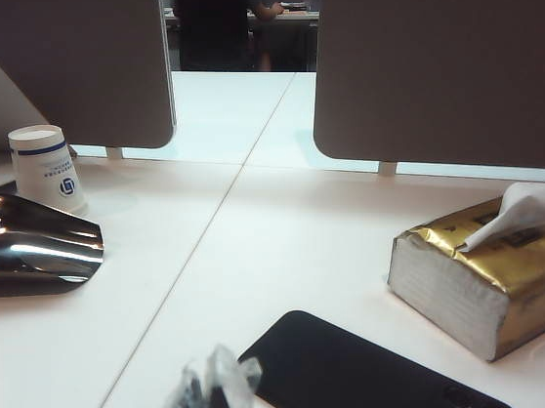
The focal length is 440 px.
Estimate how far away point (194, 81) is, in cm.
115.4
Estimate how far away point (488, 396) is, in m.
0.27
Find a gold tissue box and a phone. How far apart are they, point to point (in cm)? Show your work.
Gold tissue box: pixel (486, 294), depth ≈ 29.2 cm
Phone: pixel (367, 398), depth ≈ 26.9 cm
Gap in the image plane ≈ 10.3 cm
Depth gap = 29.2 − 26.9 = 2.3 cm
Distance = √(gap in the image plane² + depth gap²) = √(10.3² + 2.3²) = 10.6 cm
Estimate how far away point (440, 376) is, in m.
0.28
